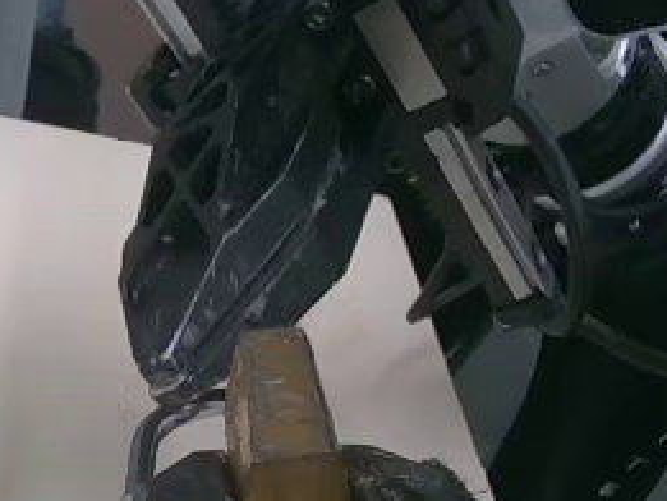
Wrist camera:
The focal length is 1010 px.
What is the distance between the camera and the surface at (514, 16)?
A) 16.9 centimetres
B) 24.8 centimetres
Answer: A)
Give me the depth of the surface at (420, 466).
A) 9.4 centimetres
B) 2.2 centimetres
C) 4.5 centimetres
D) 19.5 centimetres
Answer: A)
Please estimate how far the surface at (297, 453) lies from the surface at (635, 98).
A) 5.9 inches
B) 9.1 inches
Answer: B)
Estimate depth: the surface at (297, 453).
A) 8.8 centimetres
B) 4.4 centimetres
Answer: A)
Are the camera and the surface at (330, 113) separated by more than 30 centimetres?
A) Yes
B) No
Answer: B)
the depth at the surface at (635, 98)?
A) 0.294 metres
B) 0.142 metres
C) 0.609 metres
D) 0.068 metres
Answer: A)
